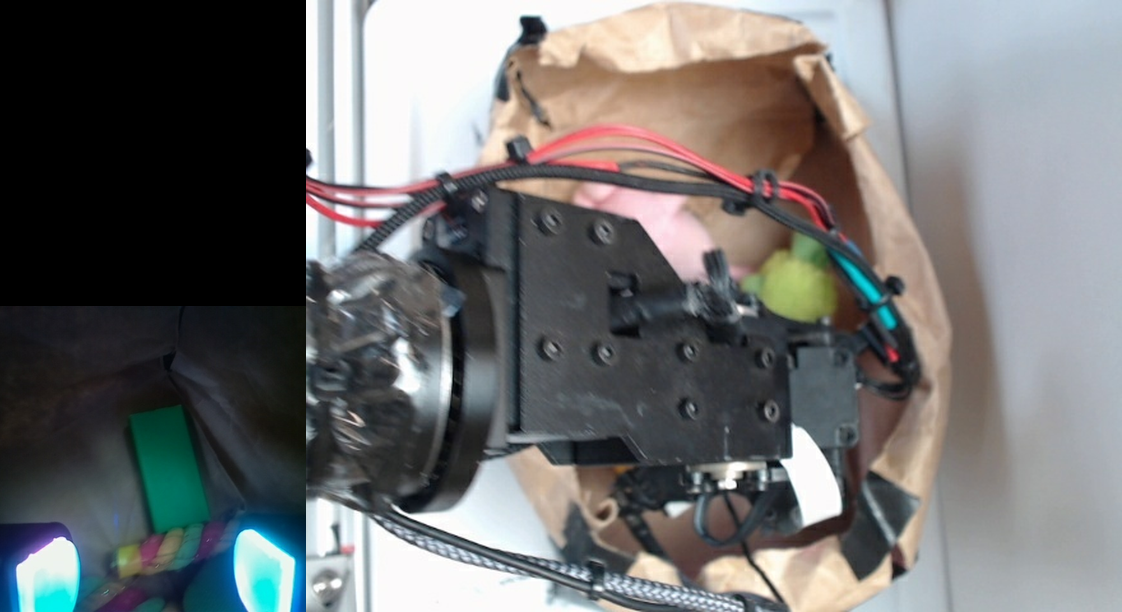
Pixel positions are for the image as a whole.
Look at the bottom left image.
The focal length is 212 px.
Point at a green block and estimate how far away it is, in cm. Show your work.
Position in the image: (169, 468)
Endpoints: (141, 475), (196, 462)
Apparent size = √((196 − 141)² + (475 − 462)²) = 57 px
Real size ≈ 3.0 cm
Depth = focal length × real size / apparent size = 212 × 3.0 / 57 = 11.2 cm
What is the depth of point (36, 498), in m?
0.110
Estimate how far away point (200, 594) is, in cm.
8.6
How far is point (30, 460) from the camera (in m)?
0.114
